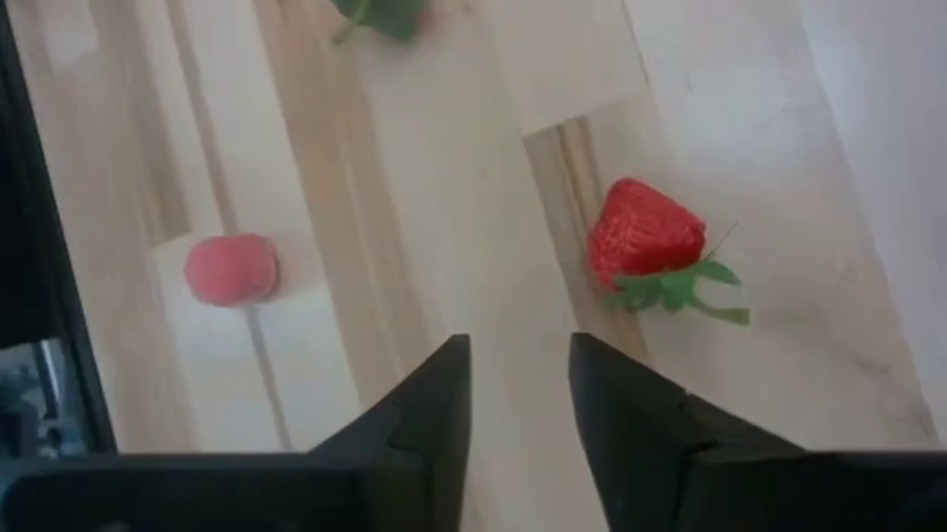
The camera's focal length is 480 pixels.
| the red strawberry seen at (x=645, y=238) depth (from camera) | 13.5 cm |
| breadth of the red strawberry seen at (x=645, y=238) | 2.8 cm |
